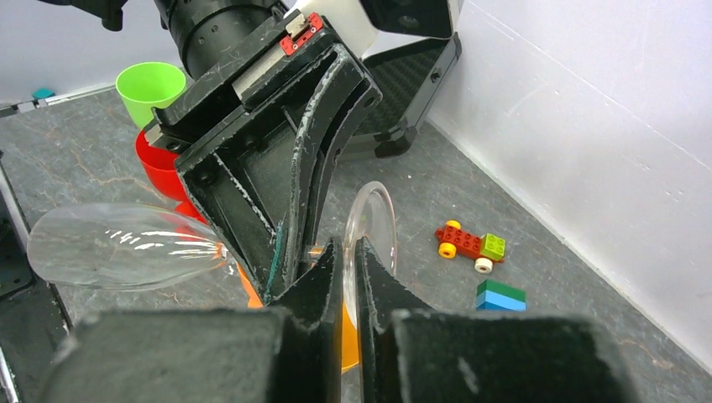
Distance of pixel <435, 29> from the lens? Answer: Estimated at 18.0 cm.
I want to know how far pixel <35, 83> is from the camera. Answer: About 65.8 cm from the camera.
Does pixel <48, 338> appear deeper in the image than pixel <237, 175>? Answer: yep
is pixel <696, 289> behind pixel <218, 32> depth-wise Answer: yep
